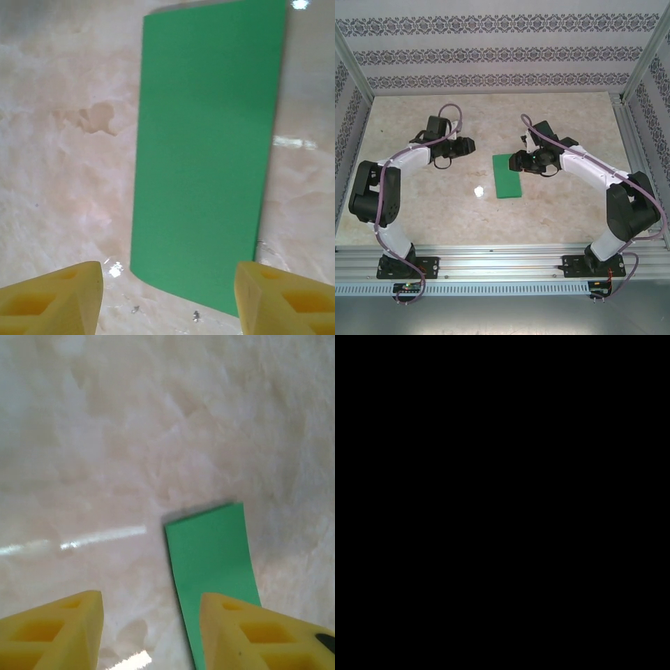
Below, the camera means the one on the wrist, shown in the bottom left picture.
Should you shift left or right to be lined up with the paper at x=210, y=558?

Right

How far is the paper at x=210, y=558 beyond where the jaws currently end, along the gripper axis?

4.9 inches

